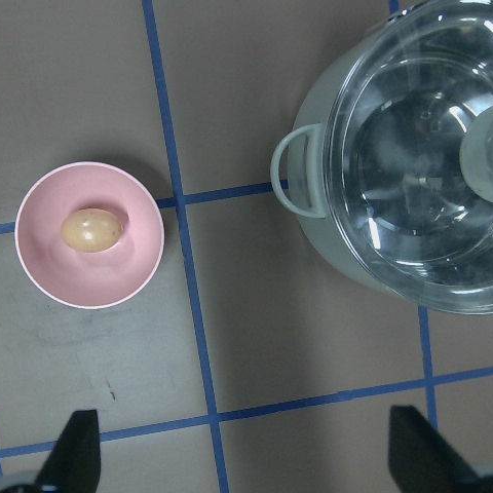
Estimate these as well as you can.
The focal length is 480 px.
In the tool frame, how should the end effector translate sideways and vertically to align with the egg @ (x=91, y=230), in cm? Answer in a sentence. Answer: The in-plane displacement from the gripper axis to the egg @ (x=91, y=230) amounts to 11.5 cm to the left and 4.4 cm up.
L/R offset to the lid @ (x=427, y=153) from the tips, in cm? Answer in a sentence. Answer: For the fingers to line up with the lid @ (x=427, y=153), the hand should shift 20.2 cm to the right.
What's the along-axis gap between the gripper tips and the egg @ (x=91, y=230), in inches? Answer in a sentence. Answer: For the fingertips to be even with the egg @ (x=91, y=230), the arm must advance 11.2 in.
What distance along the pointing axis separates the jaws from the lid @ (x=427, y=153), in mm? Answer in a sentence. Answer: Counting only the direction the gripper points, the lid @ (x=427, y=153) is ahead of the jaw tips by 305 mm.
